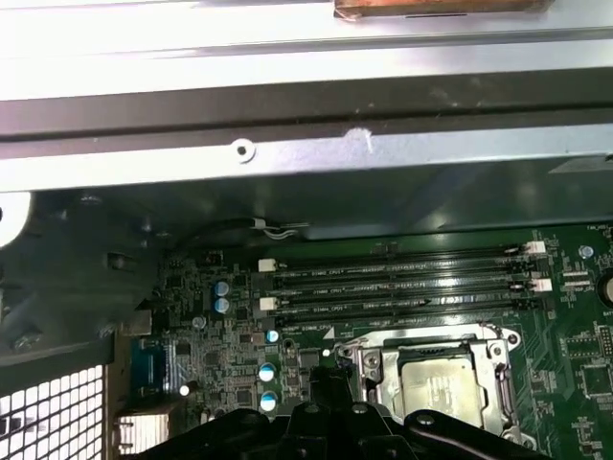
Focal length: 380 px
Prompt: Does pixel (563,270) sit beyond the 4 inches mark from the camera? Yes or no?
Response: yes

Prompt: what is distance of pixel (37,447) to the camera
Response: 5.1 inches

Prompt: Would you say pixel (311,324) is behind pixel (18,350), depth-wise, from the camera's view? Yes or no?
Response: yes

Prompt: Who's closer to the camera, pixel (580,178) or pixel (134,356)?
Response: pixel (580,178)

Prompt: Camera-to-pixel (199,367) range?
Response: 8.4 inches

